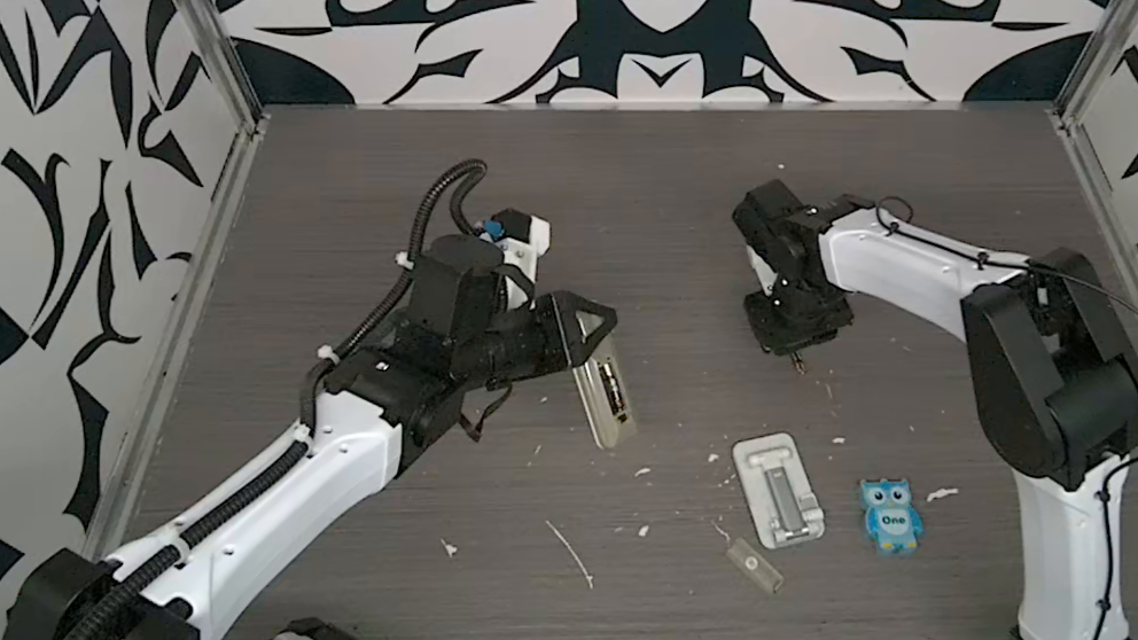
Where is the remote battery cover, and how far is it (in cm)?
(743, 554), 84.4 cm
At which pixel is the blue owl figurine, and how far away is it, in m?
(891, 518), 0.852 m
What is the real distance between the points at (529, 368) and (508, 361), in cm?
2.8
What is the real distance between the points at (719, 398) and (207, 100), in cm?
80.0
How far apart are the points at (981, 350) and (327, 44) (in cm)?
93.8
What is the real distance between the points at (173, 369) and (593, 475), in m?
0.519
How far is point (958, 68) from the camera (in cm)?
122.8
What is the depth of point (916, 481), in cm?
87.8
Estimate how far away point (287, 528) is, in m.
0.500
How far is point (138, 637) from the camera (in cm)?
40.8
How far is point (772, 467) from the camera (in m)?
0.879
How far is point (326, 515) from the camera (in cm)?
53.8
